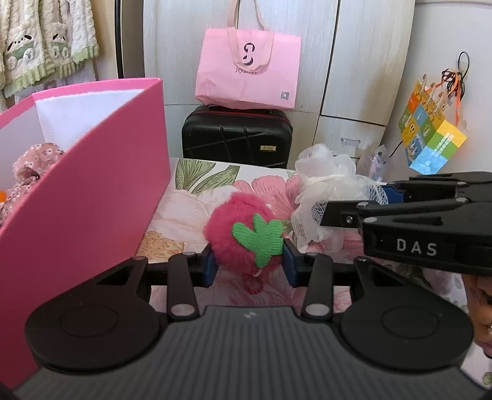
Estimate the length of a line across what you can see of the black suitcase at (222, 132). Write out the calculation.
True size: about 34.8 cm
Opposite edges: (181, 128), (292, 140)
Size in the image = sqrt((292 - 181)^2 + (140 - 128)^2) = 112 px
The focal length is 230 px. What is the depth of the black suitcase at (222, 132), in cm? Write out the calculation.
Depth = focal length * true size / size in the image = 230 * 34.8 / 112 = 71.5 cm
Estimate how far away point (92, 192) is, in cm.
10.3
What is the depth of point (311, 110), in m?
0.853
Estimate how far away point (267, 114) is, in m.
0.735
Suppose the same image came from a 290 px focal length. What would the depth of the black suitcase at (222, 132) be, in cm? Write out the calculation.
Depth = focal length * true size / size in the image = 290 * 34.8 / 112 = 90.1 cm
